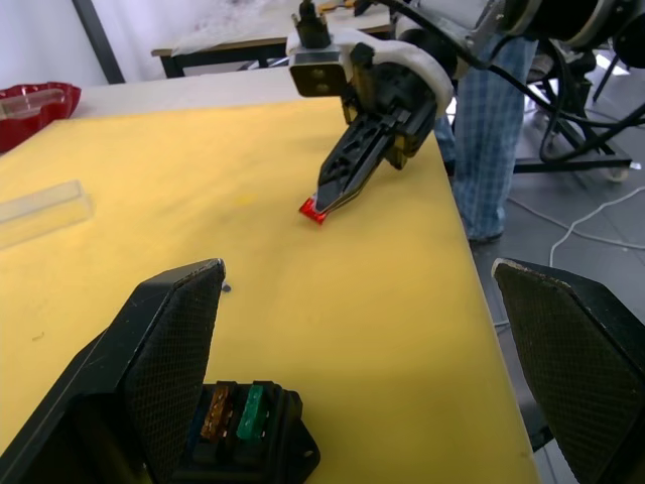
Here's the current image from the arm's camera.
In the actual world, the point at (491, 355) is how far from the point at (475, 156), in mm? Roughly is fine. about 1119 millimeters
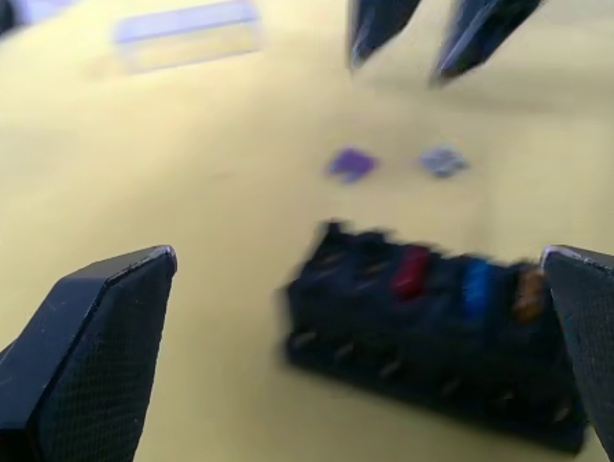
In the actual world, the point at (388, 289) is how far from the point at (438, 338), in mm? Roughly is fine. about 23 millimeters
